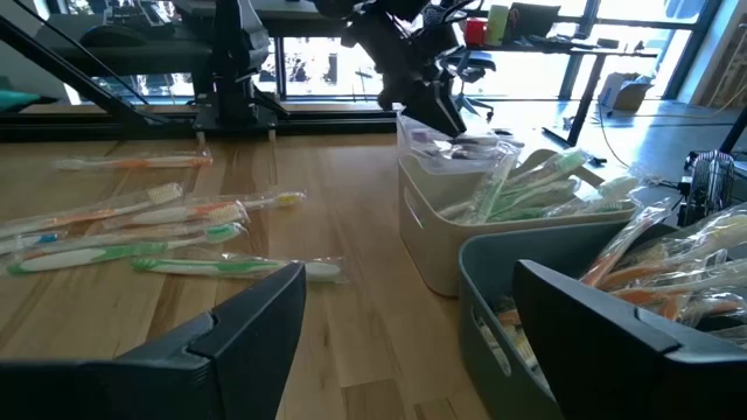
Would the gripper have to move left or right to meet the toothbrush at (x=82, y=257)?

left

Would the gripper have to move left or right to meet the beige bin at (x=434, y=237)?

right

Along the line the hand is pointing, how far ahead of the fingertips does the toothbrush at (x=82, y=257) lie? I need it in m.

0.200 m

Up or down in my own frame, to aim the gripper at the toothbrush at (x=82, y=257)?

down

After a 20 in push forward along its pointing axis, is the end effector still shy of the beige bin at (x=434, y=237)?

nope

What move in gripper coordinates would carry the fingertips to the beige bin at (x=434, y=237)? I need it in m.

right: 0.032 m; down: 0.071 m; forward: 0.180 m

